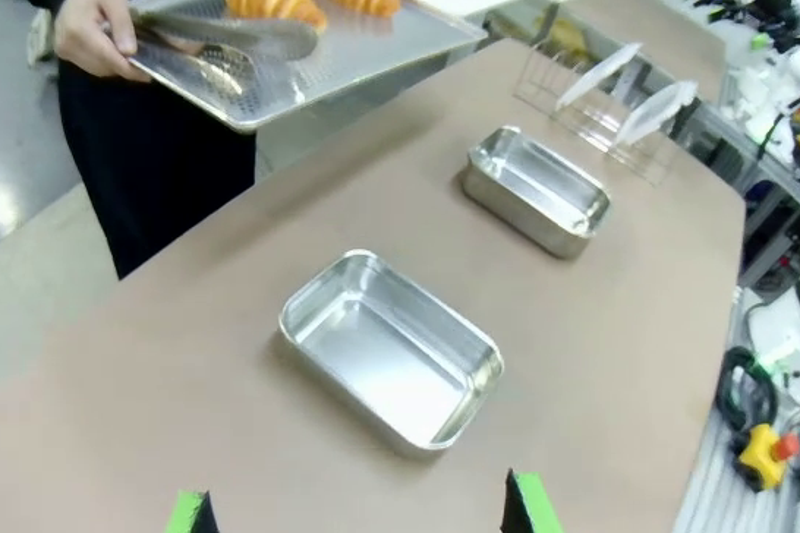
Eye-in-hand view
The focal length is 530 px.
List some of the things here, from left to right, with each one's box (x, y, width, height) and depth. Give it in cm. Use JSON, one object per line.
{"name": "rectangular metal container", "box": [463, 126, 147, 133], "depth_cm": 67.9}
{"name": "metal wire rack", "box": [514, 41, 164, 145], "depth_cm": 90.0}
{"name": "white plate", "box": [555, 42, 87, 68], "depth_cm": 67.6}
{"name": "white plate", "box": [615, 81, 82, 64], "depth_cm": 69.6}

